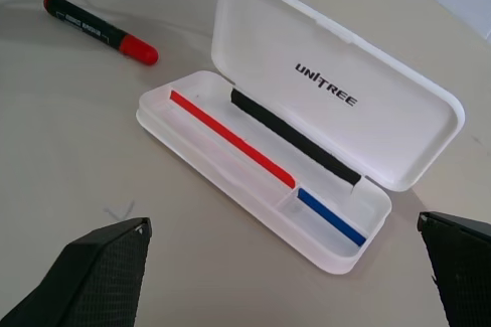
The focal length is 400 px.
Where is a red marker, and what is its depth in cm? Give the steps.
Location: (99, 27)
Opposite edges: (44, 0), (157, 60)
Size in the image = √((157 − 44)² + (60 − 0)²) = 128 px
Actual size ≈ 12.0 cm
Distance = focal length × actual size ÷ size in the image = 400 × 12.0 ÷ 128 = 37.5 cm
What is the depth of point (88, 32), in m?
0.35
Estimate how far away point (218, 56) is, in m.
0.32
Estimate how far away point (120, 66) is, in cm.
34.3
